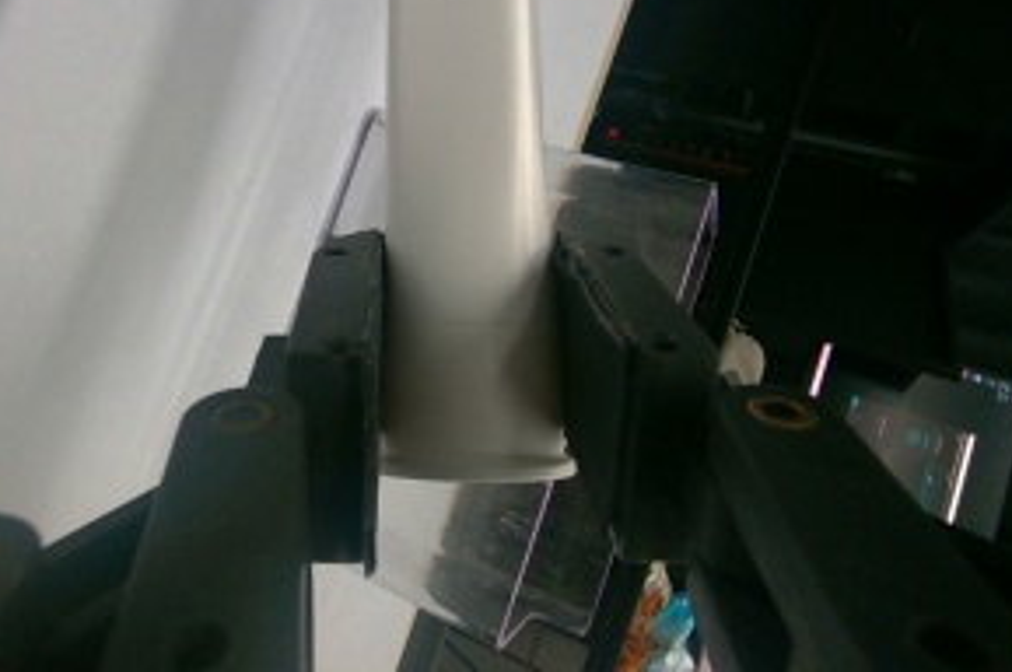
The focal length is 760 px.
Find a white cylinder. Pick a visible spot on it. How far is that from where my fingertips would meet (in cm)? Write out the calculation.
Where the fingertips would meet: pixel (461, 295), depth ≈ 11.2 cm
White cylinder: pixel (470, 407), depth ≈ 8.2 cm
Forward = object depth − fingertip depth = 8.2 − 11.2 = -3.0 cm
Right of the fingertips ≈ -0.1 cm
Down from the fingertips ≈ 1.0 cm
Straight-line distance = √(forward² + right² + down²) = √((-3.0)² + (-0.1)² + 1.0²) = 3.2 cm
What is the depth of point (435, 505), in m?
0.201
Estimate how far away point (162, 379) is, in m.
0.180
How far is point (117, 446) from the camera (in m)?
0.173
